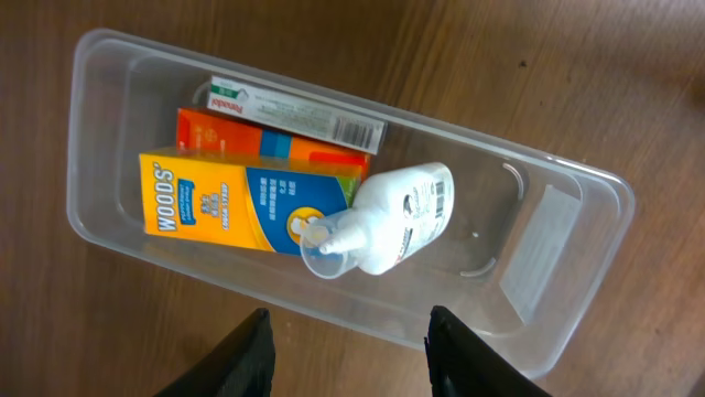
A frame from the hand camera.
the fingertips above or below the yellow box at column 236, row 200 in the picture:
below
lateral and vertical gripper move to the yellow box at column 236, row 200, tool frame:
left 7 cm, then down 3 cm
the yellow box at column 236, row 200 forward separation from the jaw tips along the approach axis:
13 cm
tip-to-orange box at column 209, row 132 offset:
left 10 cm, then up 0 cm, then forward 18 cm
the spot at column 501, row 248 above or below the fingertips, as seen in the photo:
above
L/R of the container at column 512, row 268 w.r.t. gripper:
right
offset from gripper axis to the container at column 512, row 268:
right 13 cm, then down 10 cm
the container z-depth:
28 cm
